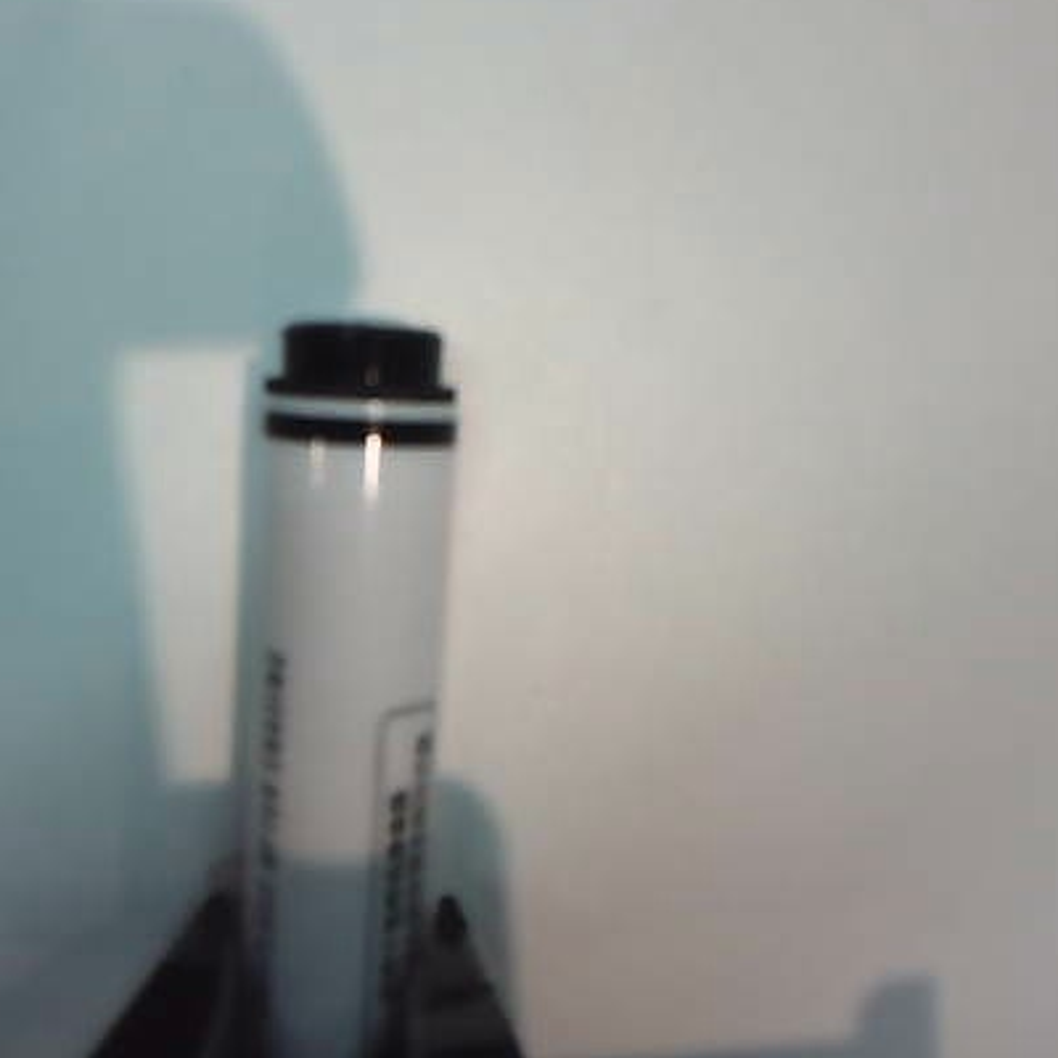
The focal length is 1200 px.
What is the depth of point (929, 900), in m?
0.113
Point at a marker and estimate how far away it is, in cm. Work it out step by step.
Location: (358, 421)
Opposite edges: (257, 709), (431, 718)
Span in pixels = √((431 − 257)² + (718 − 709)²) = 174 px
Actual span ≈ 1.3 cm
Depth = focal length × actual span / span in pixels = 1200 × 1.3 / 174 = 9.0 cm
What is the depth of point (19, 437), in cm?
9.7
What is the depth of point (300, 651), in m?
0.088
